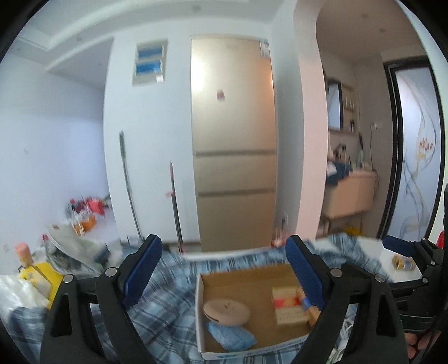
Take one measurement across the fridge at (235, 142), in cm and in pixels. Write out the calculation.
Actual span: about 51.4 cm
Endpoints: (192, 144), (276, 141)
Span in pixels = sqrt((276 - 192)^2 + (144 - 141)^2) = 84 px
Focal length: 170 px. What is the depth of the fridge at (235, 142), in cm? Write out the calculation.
Depth = focal length * actual span / span in pixels = 170 * 51.4 / 84 = 104.0 cm
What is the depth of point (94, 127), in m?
2.439
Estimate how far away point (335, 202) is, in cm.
127.1
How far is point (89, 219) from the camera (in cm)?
187.3
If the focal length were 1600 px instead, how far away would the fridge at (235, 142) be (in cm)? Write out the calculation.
Depth = focal length * actual span / span in pixels = 1600 * 51.4 / 84 = 979.0 cm
